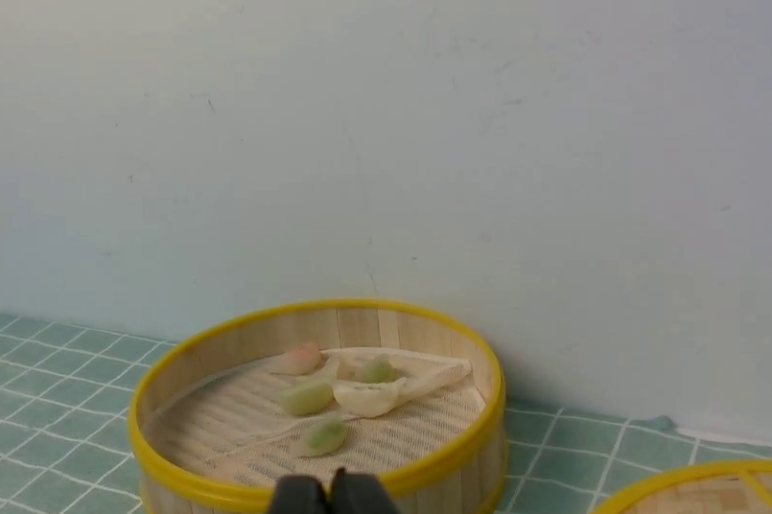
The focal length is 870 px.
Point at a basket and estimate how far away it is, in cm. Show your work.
Position in the image: (209, 501)
Edges: (136, 455), (501, 416)
Span in the image = √((501 - 136)² + (455 - 416)²) = 367 px
True span ≈ 23.7 cm
Depth = focal length · true span / span in the image = 870 · 23.7 / 367 = 56.2 cm
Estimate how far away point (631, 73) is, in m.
0.547
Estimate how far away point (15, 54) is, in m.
0.823
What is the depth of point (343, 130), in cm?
67.1
